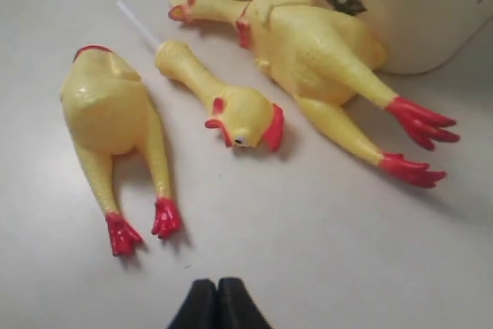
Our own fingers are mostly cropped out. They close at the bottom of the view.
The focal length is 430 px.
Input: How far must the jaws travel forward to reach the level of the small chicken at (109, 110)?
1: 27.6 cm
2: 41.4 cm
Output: 1: 27.6 cm
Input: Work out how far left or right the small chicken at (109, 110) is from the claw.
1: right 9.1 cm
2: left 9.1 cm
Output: 2: left 9.1 cm
